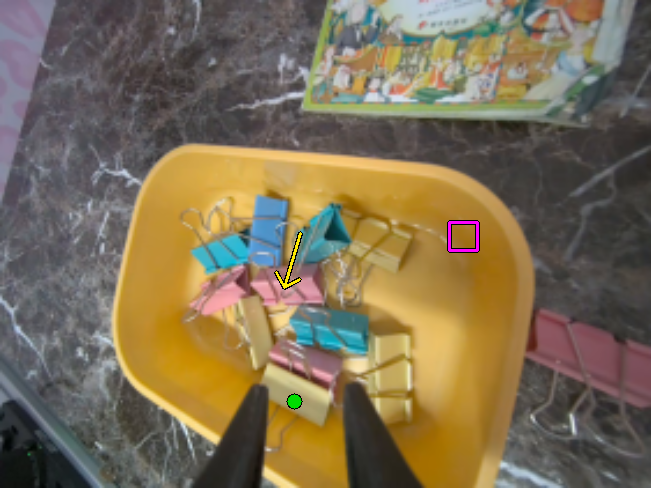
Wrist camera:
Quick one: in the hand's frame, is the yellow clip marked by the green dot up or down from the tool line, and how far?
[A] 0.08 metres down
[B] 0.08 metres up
[A]
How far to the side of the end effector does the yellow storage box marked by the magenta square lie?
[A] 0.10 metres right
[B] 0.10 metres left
[A]
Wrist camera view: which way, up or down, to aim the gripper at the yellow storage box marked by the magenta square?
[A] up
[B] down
[A]
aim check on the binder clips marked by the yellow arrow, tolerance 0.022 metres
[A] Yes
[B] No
[B]
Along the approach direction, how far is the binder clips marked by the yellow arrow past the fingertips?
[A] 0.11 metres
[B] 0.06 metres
[A]
